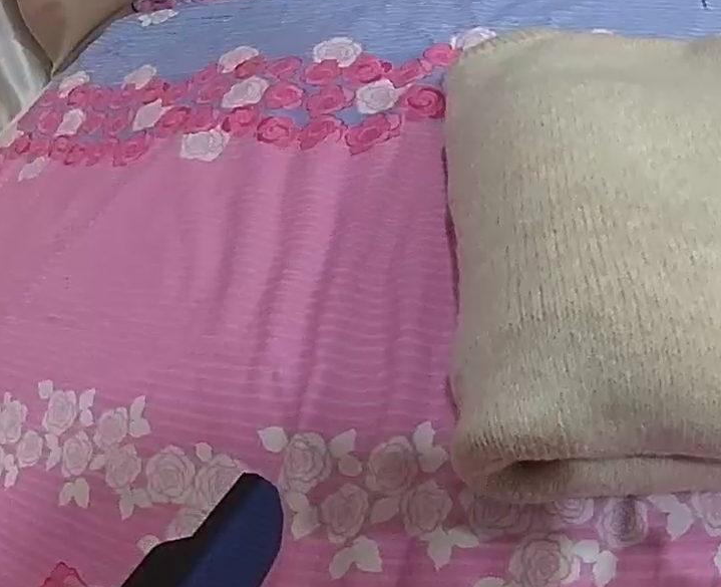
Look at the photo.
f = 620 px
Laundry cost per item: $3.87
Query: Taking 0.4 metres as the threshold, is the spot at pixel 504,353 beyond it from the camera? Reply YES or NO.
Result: NO
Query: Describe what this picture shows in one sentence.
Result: A folded cream knitted item lies on a pink and blue bed cover printed with roses, with the dark tip of a gripper visible at the bottom edge.
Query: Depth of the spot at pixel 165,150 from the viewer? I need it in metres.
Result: 0.390 metres
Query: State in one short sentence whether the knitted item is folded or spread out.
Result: The knitted item is folded.
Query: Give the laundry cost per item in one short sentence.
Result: The laundry cost per item is $3.87.
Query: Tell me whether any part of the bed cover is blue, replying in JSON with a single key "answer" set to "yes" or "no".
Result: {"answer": "yes"}
